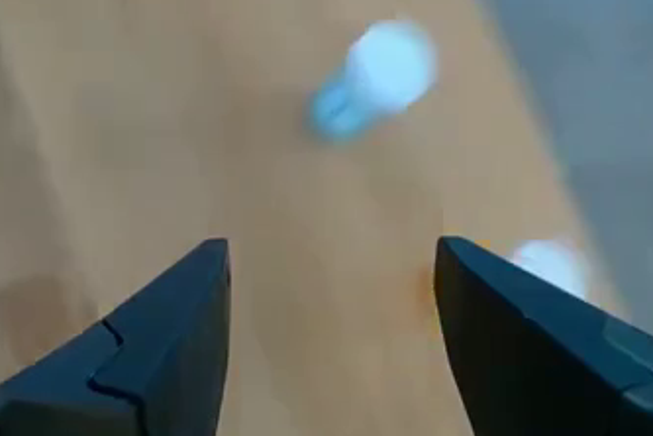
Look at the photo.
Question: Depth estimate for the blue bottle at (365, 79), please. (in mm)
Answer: approximately 193 millimeters

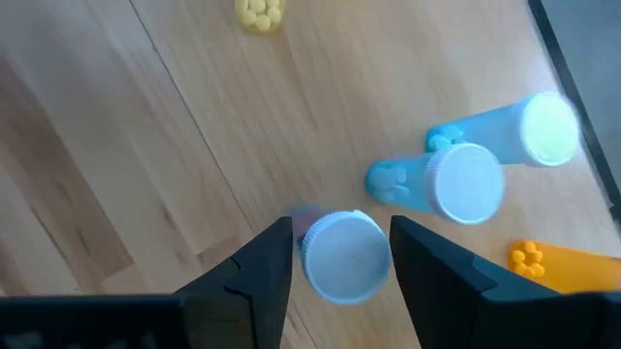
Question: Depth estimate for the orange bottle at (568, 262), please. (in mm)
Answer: approximately 155 millimeters

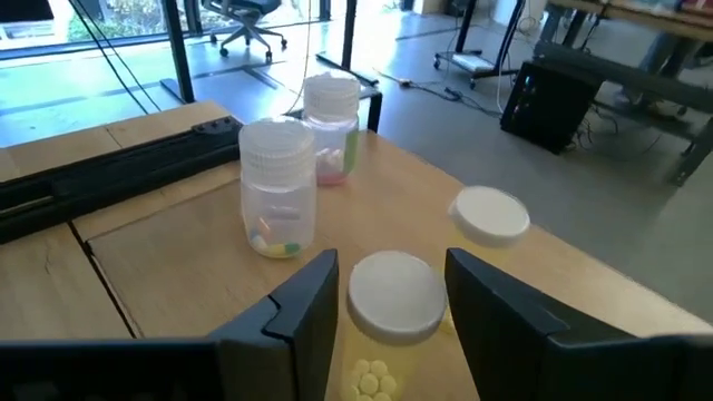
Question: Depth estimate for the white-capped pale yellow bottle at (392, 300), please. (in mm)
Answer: approximately 91 millimeters

